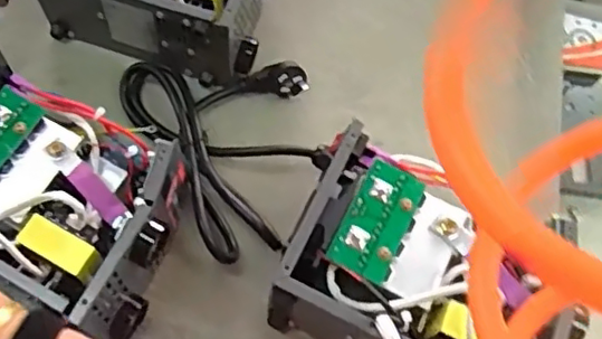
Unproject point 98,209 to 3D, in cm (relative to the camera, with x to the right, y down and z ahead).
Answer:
(-16.5, 3.3, 54.3)

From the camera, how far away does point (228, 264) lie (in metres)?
0.607

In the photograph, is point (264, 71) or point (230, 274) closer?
point (230, 274)

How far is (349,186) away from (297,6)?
0.841 ft

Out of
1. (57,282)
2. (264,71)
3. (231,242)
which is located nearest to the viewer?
(57,282)

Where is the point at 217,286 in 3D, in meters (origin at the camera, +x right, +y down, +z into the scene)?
(-0.075, 0.103, 0.603)

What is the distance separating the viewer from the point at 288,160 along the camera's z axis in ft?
2.092

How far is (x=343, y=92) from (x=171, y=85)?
17.3 centimetres

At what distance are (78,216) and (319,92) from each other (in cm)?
27.7

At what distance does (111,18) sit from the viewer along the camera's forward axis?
619 mm

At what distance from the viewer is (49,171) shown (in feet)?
1.769

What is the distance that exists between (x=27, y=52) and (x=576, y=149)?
618 mm

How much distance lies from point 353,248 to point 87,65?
1.131 ft

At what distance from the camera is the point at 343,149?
54.3cm

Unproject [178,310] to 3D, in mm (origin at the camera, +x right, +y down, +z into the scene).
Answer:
(-109, 123, 600)

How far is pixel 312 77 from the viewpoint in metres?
0.685

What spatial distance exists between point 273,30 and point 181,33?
0.358 ft

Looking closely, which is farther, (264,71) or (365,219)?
(264,71)

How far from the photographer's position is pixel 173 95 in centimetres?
66.3

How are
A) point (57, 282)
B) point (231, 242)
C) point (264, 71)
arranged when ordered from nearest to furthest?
point (57, 282)
point (231, 242)
point (264, 71)

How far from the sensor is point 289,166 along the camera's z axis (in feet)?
2.104

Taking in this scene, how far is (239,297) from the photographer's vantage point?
1.971ft

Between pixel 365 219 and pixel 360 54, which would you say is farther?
pixel 360 54
